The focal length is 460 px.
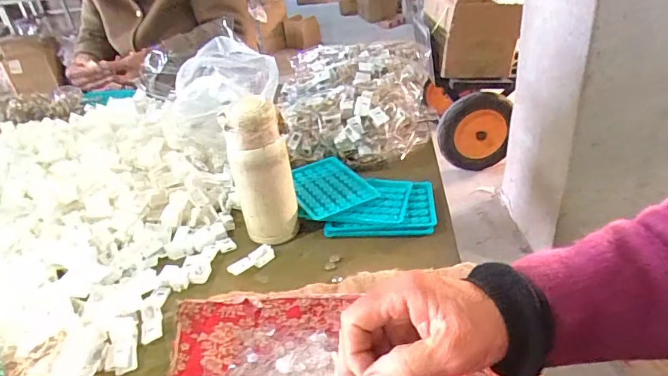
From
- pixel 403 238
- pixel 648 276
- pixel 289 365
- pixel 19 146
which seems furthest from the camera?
pixel 19 146

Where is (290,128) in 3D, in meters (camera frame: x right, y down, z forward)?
(-0.065, -0.088, 0.675)

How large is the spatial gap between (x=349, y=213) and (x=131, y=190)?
0.961 ft

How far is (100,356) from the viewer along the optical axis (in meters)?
0.442

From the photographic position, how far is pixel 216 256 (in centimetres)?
55.3

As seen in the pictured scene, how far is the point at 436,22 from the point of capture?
171.5 cm

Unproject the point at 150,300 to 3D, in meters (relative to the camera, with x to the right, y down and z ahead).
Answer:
(-0.198, 0.122, 0.492)

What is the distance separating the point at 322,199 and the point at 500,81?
56.27 inches

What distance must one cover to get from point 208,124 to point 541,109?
1.058 meters

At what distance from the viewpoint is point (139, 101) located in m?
0.929

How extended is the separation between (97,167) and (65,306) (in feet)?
0.679

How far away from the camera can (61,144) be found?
2.026ft

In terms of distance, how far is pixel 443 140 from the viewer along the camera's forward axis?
1796mm

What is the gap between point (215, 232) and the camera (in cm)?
57.4

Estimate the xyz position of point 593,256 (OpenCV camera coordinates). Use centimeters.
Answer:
(18.0, 4.7, 31.6)

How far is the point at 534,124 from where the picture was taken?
1413mm

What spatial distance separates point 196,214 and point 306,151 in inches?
7.09

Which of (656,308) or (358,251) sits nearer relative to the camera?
(656,308)

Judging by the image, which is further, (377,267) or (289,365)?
(377,267)

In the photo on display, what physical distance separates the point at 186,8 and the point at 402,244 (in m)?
0.869

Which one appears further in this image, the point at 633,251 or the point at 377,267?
the point at 377,267

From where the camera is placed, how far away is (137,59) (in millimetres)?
1104

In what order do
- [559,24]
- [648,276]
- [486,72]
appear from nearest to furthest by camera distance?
1. [648,276]
2. [559,24]
3. [486,72]
